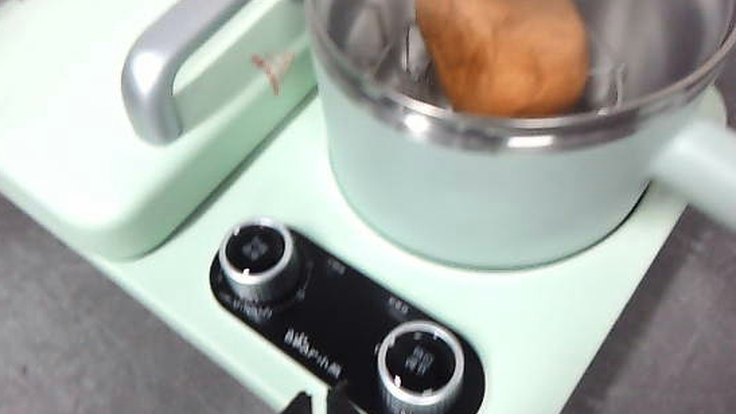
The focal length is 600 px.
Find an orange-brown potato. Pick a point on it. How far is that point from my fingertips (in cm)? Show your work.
Where the fingertips would meet: at (321, 410), depth ≈ 12.3 cm
Orange-brown potato: at (503, 36), depth ≈ 22.7 cm
Ahead = object depth − fingertip depth = 22.7 − 12.3 = 10.4 cm
Right of the fingertips ≈ 6.9 cm
Down from the fingertips ≈ -11.5 cm
Straight-line distance = √(ahead² + right² + down²) = √(10.4² + 6.9² + (-11.5)²) = 17.0 cm
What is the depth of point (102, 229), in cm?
27.2
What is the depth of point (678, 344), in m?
0.299
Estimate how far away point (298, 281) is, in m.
0.271
